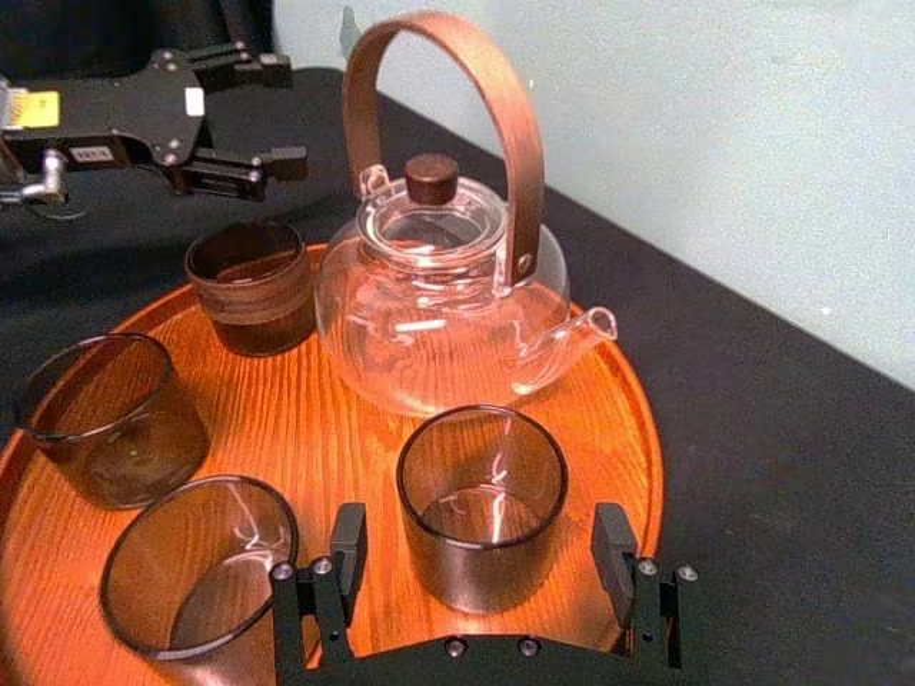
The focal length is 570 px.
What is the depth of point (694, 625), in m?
0.141
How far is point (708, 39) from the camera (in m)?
0.343
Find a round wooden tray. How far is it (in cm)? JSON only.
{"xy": [288, 428], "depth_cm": 31.0}
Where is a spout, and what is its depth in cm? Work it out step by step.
Location: (548, 358)
Edge pixels: (548, 330), (571, 365)
Span in pixels = √((571 - 548)² + (365 - 330)²) = 42 px
Physical span ≈ 1.9 cm
Distance from the camera = focal length × physical span / span in pixels = 570 × 1.9 / 42 = 25.8 cm
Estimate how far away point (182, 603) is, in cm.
23.4
